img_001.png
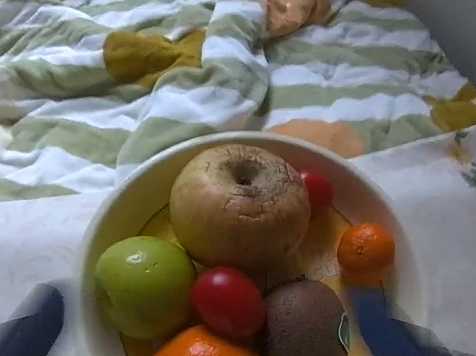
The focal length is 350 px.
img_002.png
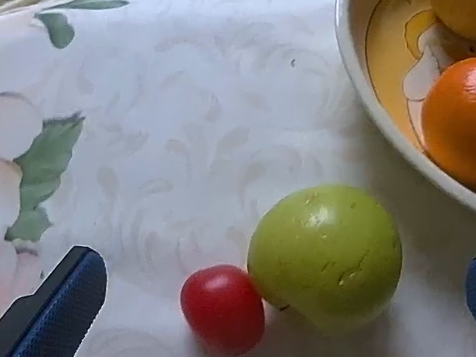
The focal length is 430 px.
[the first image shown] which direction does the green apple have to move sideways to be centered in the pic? right
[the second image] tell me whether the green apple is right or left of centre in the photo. right
